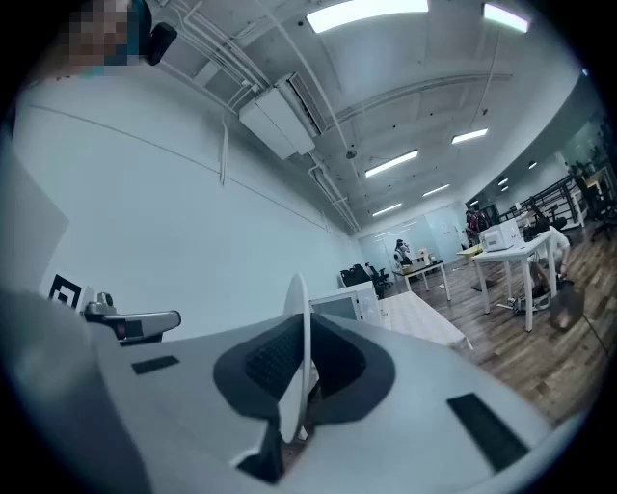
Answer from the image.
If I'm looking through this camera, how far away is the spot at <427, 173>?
I'd say 4.206 metres.
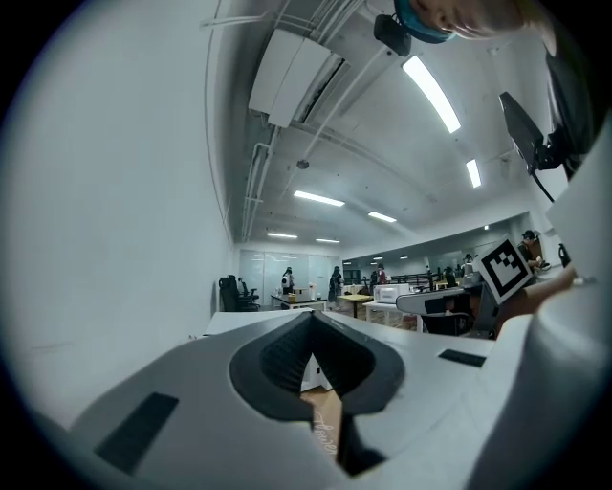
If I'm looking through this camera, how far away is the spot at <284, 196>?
I'd say 4.292 metres.
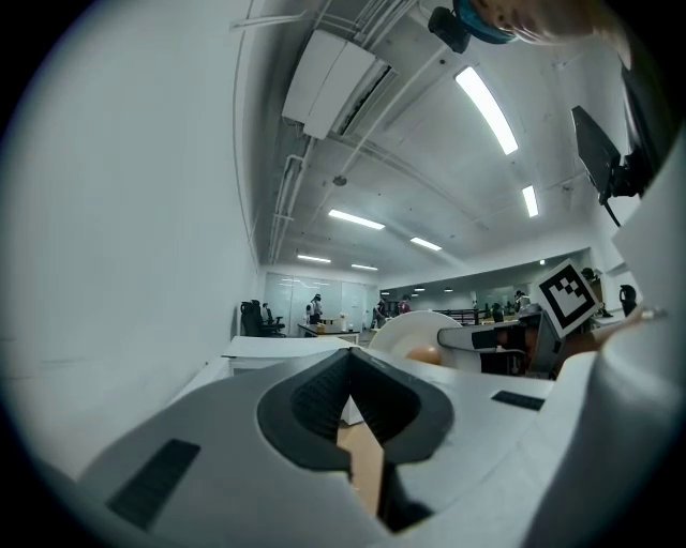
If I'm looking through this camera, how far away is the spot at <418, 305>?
I'd say 5.800 metres.
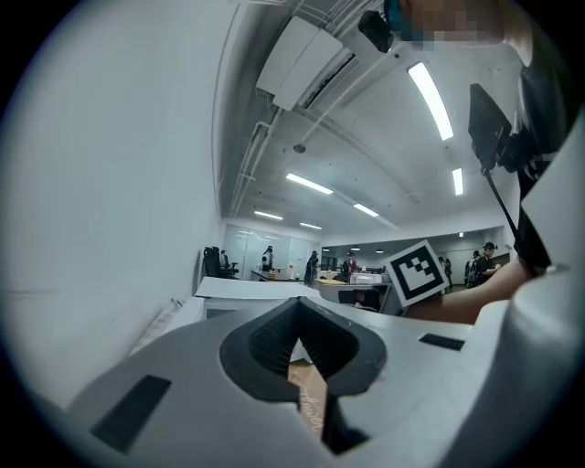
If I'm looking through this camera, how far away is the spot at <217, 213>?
I'd say 3.396 metres.
